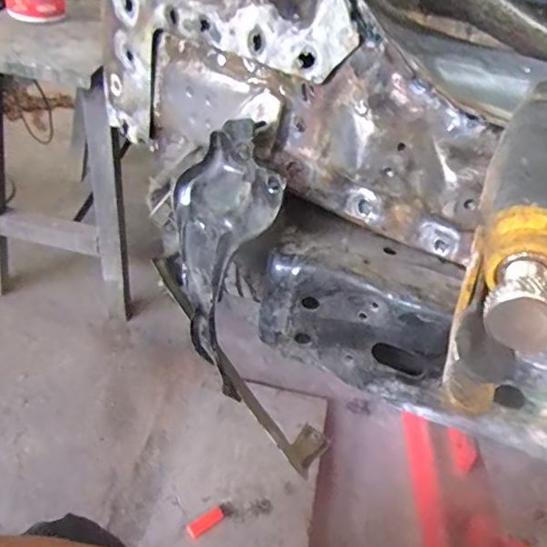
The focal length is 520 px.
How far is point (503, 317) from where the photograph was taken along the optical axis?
0.433 feet

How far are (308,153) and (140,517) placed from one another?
30.19 inches

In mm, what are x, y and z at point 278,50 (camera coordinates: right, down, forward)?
(3, -154, 371)

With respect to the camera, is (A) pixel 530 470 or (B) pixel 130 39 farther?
(A) pixel 530 470

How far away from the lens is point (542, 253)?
0.142 meters

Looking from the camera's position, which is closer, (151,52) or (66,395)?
(151,52)

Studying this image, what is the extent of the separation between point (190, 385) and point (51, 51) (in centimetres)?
71.0

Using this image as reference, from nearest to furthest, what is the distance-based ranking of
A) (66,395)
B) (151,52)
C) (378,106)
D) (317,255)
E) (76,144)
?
(378,106), (317,255), (151,52), (66,395), (76,144)

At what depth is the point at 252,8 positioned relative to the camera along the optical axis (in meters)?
0.377

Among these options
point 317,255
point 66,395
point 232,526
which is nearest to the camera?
point 317,255

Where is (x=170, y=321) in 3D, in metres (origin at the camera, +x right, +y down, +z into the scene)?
(-0.256, 0.119, 1.268)

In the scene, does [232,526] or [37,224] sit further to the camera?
[37,224]

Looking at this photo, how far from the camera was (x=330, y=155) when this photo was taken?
1.258 feet

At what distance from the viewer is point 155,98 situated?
47.2 cm

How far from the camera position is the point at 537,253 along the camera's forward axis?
14.3 centimetres

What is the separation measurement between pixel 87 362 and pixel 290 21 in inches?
37.79

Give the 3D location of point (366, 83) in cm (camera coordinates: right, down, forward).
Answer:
(6.0, -12.1, 34.5)

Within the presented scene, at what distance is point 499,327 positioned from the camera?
133mm

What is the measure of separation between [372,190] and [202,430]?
2.567ft

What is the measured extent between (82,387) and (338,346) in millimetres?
825

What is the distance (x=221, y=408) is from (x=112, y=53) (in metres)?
0.765

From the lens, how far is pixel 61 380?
1097 mm

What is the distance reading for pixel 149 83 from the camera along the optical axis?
46.8 cm
